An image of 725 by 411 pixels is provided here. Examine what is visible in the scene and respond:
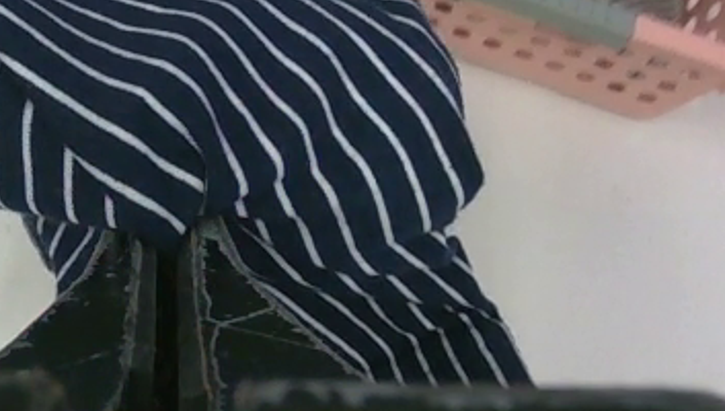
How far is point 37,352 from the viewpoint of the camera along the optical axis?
0.265ft

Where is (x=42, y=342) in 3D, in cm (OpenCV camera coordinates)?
(-3.1, 1.4, 8.4)

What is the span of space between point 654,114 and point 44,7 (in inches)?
13.74

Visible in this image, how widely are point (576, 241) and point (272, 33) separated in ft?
0.982

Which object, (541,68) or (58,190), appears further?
(541,68)

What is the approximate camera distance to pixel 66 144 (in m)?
0.131

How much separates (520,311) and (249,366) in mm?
337

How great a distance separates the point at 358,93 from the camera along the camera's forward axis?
0.489 feet

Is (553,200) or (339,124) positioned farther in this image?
(553,200)

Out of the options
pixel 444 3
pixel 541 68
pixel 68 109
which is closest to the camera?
pixel 68 109

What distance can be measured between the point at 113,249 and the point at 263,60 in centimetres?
4.8

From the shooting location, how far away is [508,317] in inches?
15.95

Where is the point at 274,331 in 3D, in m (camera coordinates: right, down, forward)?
(-0.009, 0.013, 0.090)

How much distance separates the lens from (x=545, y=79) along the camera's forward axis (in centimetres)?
42.9

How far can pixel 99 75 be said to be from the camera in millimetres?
135

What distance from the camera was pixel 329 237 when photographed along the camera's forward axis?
0.151 m

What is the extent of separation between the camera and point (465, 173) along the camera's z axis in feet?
0.510

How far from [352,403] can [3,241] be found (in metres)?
0.356

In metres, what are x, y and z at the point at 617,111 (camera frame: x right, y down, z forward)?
(0.115, -0.045, 0.444)

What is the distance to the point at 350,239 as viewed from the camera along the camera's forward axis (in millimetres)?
153

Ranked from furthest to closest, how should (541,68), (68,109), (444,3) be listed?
(541,68) > (444,3) > (68,109)

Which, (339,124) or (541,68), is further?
(541,68)

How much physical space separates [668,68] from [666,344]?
0.395 ft
